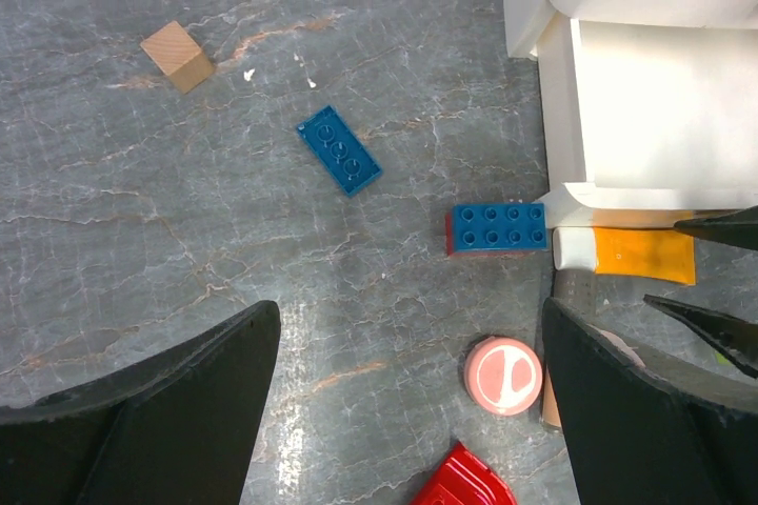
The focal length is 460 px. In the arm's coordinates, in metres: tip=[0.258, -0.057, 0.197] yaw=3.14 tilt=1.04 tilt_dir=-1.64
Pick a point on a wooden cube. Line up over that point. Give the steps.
Wooden cube: at (170, 46)
Where the gripper would land: (384, 317)
Error right in the image ≈ -0.150 m
Error up in the image ≈ 0.184 m
Image right, in the arm's axes = (cos(yaw), sin(yaw)) = (cos(3.14), sin(3.14)) = (-1.000, 0.002)
Image up, in the arm's axes = (-sin(yaw), cos(yaw)) = (-0.002, -1.000)
Move = error right × image right + error up × image up = -0.150 × (-1.000, 0.002) + 0.184 × (-0.002, -1.000) = (0.150, -0.184) m
Target = tip + move = (0.258, -0.057) + (0.150, -0.184) = (0.408, -0.241) m
Distance to move = √(0.150² + (-0.184)²) = 0.237 m
Lined up before moving (within 0.02 m)? 0.237 ≥ 0.02, so no
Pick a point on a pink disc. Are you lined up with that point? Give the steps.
Pink disc: at (501, 376)
Where the gripper would land: (384, 317)
Error right in the image ≈ 0.082 m
Error up in the image ≈ -0.042 m
Image right, in the arm's axes = (cos(yaw), sin(yaw)) = (cos(3.14), sin(3.14)) = (-1.000, 0.002)
Image up, in the arm's axes = (-sin(yaw), cos(yaw)) = (-0.002, -1.000)
Move = error right × image right + error up × image up = 0.082 × (-1.000, 0.002) + (-0.042) × (-0.002, -1.000) = (-0.082, 0.042) m
Target = tip + move = (0.258, -0.057) + (-0.082, 0.042) = (0.176, -0.015) m
Distance to move = √((-0.082)² + 0.042²) = 0.092 m
Lined up (within 0.02 m)? 0.092 ≥ 0.02, so no
